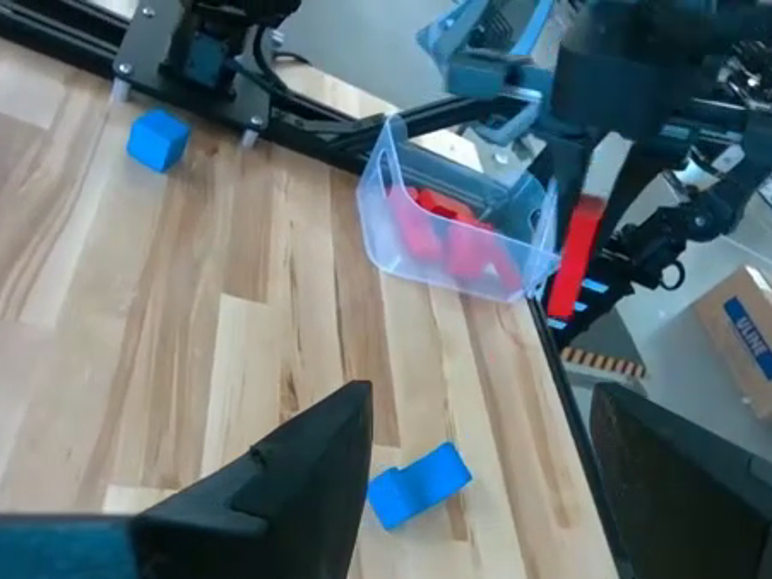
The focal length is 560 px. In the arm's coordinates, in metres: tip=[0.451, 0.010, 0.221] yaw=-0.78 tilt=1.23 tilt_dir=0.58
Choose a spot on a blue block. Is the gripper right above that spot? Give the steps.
Blue block: at (409, 489)
Where the gripper would land: below the image
Gap right in the image ~ 0.087 m
Gap up in the image ~ 0.110 m
Image right, in the arm's axes = (cos(yaw), sin(yaw)) = (cos(-0.78), sin(-0.78)) = (0.711, -0.703)
Image up, in the arm's axes = (-sin(yaw), cos(yaw)) = (0.703, 0.711)
Move = gap right * image right + gap up * image up = 0.087 * (0.711, -0.703) + 0.110 * (0.703, 0.711) = (0.139, 0.017) m
Goal = tip + move = (0.451, 0.010) + (0.139, 0.017) = (0.590, 0.027) m
Length of the move = sqrt(0.139**2 + 0.017**2) = 0.140 m
Lined up (within 0.02 m)? 0.140 >= 0.02, so no
